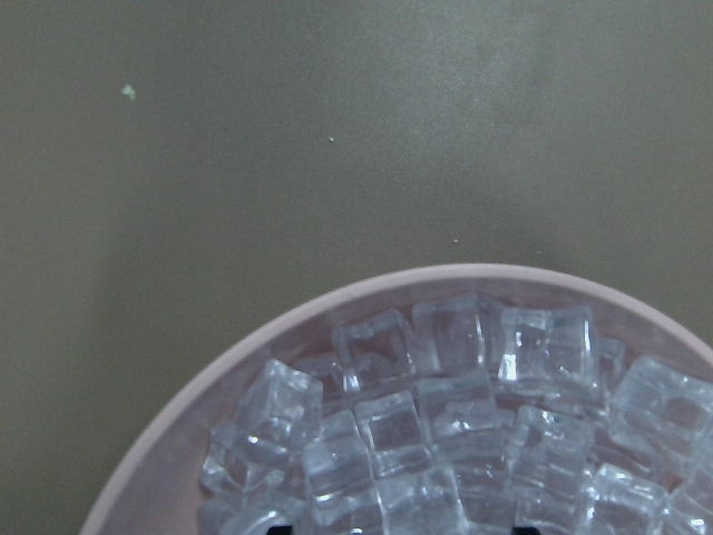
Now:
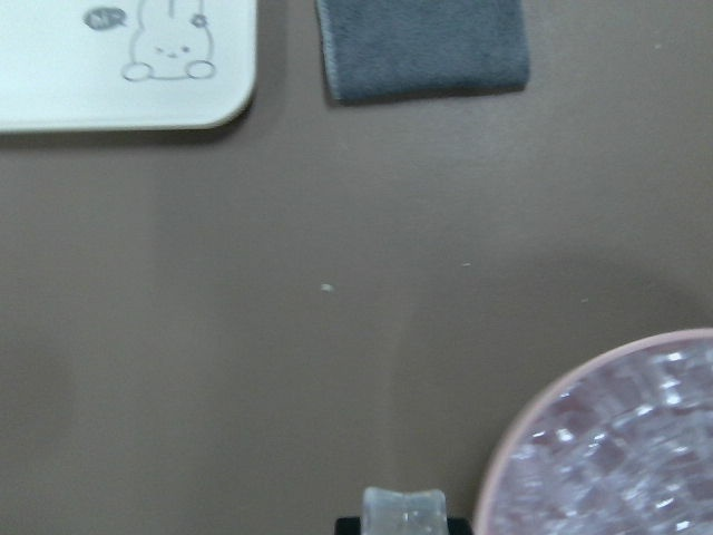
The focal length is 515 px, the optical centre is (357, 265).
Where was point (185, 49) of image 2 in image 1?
out of view
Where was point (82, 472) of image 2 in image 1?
out of view
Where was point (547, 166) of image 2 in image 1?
[479, 61]
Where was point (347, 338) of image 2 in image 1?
[132, 171]
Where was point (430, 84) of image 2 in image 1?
out of view
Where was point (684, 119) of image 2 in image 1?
[651, 78]
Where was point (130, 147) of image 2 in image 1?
out of view
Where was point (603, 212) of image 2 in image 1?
[520, 145]
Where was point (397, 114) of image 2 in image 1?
out of view
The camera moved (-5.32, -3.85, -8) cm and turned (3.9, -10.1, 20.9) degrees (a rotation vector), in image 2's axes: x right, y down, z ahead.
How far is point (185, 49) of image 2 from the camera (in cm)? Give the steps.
Match in image 1: out of view, so can't triangulate
Depth by eye ≈ 33.2 cm
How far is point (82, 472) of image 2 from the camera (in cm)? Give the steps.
Match in image 1: out of view, so can't triangulate
Depth by eye ≈ 30.4 cm
